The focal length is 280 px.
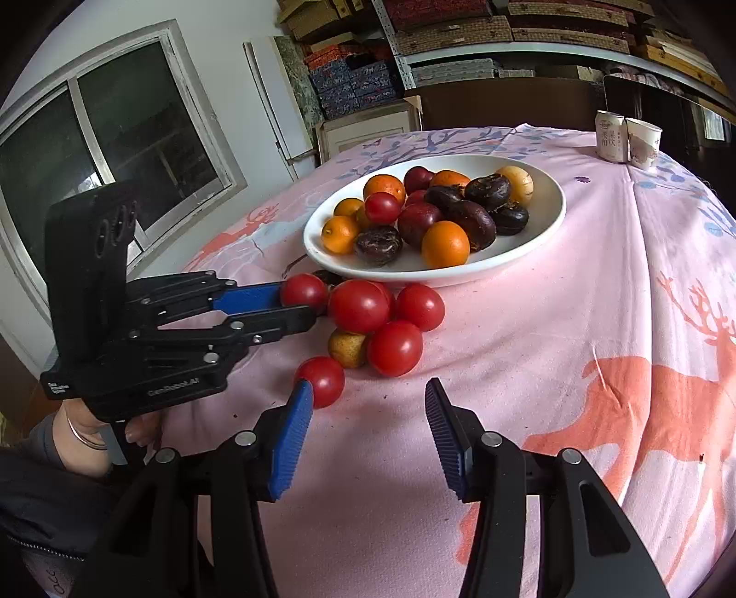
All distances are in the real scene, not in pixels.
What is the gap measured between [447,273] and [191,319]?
0.267m

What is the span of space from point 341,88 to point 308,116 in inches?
10.54

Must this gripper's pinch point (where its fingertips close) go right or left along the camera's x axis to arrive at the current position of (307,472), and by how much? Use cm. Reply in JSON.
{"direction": "left", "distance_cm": 3.3}

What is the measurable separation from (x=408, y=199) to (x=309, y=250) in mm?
110

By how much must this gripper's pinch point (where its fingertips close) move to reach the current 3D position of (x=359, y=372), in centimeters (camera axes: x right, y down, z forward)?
(-0.7, -0.1, 3.8)

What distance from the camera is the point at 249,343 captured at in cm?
14.1

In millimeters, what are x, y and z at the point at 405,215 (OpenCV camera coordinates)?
(29, -80, 220)

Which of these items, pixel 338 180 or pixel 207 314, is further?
pixel 338 180

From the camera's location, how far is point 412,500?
0.104 m

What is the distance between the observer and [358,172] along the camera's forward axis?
49.8 centimetres

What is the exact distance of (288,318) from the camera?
0.526 feet

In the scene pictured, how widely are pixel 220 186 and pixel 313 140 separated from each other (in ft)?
2.063

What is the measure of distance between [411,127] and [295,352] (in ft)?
4.347

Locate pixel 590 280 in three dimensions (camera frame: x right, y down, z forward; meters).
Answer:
(0.161, -0.024, 0.160)

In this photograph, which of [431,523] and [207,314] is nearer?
[431,523]

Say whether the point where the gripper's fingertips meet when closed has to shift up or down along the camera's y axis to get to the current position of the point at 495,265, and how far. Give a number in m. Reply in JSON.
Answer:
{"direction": "up", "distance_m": 0.066}

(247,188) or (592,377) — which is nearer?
(592,377)

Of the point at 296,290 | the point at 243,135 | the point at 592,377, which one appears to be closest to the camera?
the point at 592,377

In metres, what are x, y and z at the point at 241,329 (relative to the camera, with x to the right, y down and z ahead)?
(-0.067, 0.008, 0.138)

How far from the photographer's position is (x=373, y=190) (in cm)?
27.1

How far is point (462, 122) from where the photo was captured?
3.374ft

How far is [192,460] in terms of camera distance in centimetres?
6.8

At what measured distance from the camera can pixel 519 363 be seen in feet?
0.456

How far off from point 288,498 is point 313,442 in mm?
35

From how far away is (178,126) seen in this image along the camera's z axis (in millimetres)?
945

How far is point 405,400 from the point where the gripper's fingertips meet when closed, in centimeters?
2.6

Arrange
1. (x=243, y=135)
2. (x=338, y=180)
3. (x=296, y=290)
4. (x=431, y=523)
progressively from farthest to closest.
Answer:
1. (x=243, y=135)
2. (x=338, y=180)
3. (x=296, y=290)
4. (x=431, y=523)
